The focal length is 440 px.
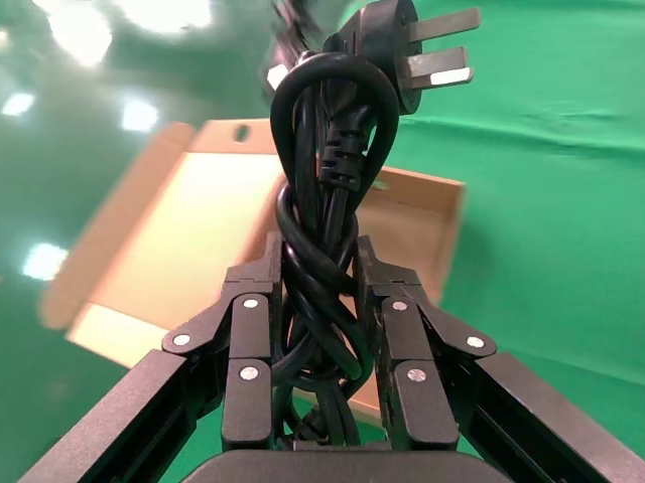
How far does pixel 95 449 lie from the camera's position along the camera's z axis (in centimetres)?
7.2

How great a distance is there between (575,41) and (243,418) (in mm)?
647

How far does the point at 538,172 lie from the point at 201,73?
45.0 cm

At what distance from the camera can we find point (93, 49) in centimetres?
66.5

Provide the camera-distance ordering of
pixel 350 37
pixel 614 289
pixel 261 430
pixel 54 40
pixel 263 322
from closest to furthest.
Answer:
pixel 261 430
pixel 263 322
pixel 350 37
pixel 614 289
pixel 54 40

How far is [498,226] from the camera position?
0.452 m

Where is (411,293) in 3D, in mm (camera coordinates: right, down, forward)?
(25, 15, 126)

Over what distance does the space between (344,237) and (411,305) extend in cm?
4.1

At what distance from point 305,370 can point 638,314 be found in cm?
37.3

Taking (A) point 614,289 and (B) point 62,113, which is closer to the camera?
(A) point 614,289

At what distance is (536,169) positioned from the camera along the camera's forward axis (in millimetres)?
479

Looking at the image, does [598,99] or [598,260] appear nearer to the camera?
[598,260]

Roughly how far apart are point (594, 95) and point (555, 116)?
0.055 metres

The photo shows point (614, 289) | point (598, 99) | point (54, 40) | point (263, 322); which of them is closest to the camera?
point (263, 322)

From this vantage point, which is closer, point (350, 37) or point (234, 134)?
point (350, 37)

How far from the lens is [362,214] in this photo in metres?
0.472

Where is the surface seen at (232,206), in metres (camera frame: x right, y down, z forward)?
(-0.103, -0.039, 0.492)

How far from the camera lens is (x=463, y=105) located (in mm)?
533

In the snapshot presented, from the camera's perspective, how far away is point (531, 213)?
455mm

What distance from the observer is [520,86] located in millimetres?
538

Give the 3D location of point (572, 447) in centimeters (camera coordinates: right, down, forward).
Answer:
(4.3, 3.6, 7.8)

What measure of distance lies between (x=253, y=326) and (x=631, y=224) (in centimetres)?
45.8

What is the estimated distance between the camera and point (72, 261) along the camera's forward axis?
1.570ft
